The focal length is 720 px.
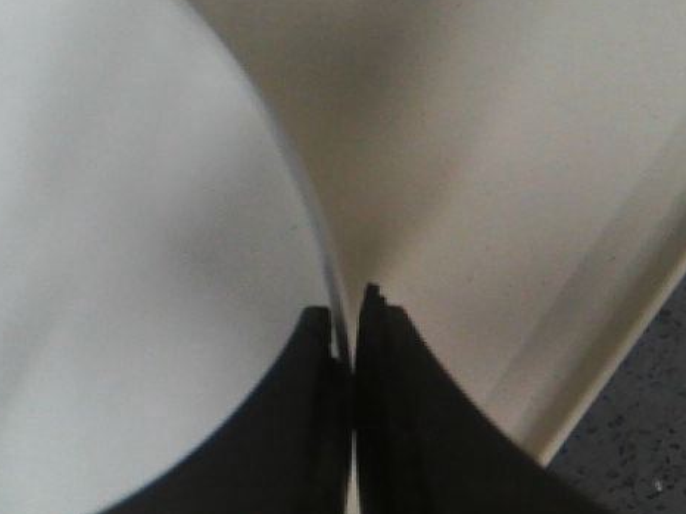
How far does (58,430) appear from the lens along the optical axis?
0.616 ft

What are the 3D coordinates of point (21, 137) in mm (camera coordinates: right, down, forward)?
(-79, -29, 179)

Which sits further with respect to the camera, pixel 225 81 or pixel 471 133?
pixel 471 133

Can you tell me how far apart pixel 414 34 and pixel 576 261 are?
0.073 meters

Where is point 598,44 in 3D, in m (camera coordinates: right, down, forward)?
(0.065, -0.054, 0.180)

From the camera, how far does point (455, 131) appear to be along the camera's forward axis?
0.188m

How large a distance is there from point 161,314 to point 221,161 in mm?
41

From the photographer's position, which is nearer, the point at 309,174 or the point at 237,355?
the point at 237,355

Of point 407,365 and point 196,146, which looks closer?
point 407,365

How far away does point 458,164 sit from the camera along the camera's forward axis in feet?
0.619

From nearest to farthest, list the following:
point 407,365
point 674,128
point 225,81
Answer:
point 407,365, point 225,81, point 674,128

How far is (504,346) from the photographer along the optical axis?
19.5 cm

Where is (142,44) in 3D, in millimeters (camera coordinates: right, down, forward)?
(-46, -49, 163)

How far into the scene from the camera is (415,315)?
196 mm

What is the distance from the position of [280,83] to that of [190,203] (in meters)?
0.045

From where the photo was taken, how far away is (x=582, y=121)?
0.183m

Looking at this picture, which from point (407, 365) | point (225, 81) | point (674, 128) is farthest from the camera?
point (674, 128)

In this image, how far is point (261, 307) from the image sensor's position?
0.167 meters

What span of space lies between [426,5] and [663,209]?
80 mm

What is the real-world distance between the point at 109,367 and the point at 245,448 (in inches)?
4.54

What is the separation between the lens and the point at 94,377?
0.606 ft

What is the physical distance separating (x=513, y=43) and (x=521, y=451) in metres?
0.131

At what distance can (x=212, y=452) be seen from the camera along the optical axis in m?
0.077
